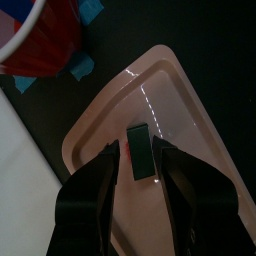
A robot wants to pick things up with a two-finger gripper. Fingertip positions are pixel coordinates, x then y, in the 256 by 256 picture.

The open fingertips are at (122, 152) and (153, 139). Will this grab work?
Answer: Yes

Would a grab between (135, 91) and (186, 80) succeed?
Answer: No

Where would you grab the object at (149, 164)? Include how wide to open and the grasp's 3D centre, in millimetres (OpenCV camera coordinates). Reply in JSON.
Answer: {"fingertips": [[118, 151], [157, 141]], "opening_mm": 42, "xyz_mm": [9, 14, 164]}

